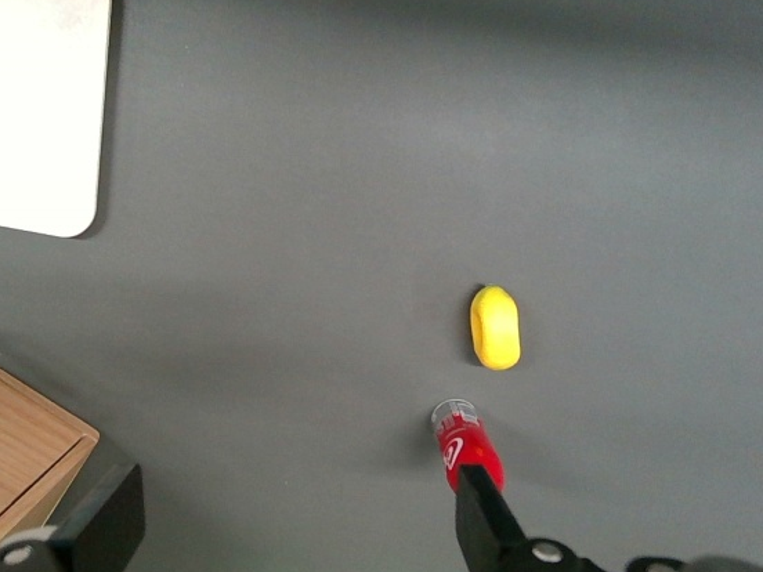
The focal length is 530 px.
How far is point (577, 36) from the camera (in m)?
0.507
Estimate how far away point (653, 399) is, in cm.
58.7
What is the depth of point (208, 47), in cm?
51.6
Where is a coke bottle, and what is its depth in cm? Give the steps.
Pixel: (467, 444)
Edge pixels: (441, 455), (492, 440)
Apparent span = sqrt((492 - 441)^2 + (455 - 440)^2) = 53 px
Physical span: about 5.1 cm
Distance = focal length * physical span / apparent span = 530 * 5.1 / 53 = 51.0 cm
